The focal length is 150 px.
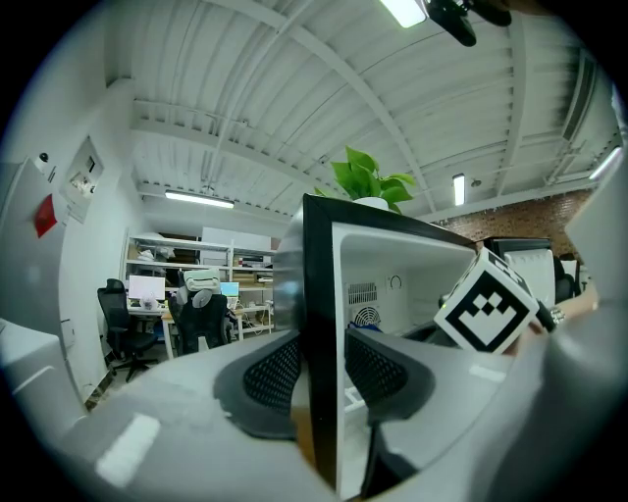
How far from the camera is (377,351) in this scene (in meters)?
0.066

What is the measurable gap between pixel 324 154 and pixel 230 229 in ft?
10.234

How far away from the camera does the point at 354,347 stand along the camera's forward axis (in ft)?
0.281

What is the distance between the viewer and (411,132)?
1416mm

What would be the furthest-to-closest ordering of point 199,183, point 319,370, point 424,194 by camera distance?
point 424,194 → point 199,183 → point 319,370

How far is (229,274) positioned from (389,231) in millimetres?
3223

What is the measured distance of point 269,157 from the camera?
1899 millimetres

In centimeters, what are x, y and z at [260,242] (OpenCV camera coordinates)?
(-168.5, -36.1, 404.2)

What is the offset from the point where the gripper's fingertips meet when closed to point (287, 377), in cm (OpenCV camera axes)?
(-2.8, 2.4, -3.3)

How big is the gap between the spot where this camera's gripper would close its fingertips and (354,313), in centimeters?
25.0

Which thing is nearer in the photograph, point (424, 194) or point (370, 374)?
point (370, 374)

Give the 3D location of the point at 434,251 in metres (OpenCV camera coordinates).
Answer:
(0.168, -0.006, 0.187)

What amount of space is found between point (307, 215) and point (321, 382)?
0.424 ft

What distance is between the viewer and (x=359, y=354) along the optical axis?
0.080 metres

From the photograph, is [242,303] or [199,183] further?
[242,303]

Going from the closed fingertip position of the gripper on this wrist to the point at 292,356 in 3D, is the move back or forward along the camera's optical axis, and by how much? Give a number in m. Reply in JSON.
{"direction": "back", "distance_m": 0.024}

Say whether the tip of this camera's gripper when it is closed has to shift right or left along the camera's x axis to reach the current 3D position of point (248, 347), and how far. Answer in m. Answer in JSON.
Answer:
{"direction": "left", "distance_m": 0.045}

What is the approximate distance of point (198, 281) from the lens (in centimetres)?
99.9

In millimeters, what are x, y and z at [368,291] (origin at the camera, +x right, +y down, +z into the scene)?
(125, 94, 367)

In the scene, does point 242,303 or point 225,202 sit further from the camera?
point 242,303

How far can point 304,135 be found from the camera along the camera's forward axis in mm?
1599

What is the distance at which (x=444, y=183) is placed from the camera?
7.436 ft

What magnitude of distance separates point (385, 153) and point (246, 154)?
1.981 m

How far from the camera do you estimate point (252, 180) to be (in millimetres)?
2416

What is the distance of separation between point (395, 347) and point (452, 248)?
8.95 inches

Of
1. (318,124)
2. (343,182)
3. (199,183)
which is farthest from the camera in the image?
(199,183)

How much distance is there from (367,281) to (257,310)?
319.2cm
